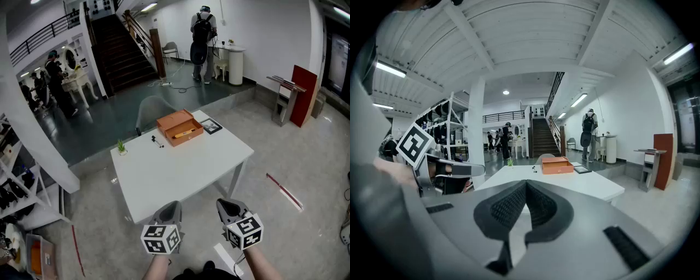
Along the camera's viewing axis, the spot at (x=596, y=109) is 2.38 m out.
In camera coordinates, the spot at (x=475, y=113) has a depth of 1.60 m.
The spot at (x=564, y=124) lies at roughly 5.08 m from the camera.
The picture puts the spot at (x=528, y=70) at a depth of 1.60 m.
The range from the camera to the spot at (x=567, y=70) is 1.51 m.
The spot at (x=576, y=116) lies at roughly 3.75 m from the camera.
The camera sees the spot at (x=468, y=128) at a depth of 1.58 m.
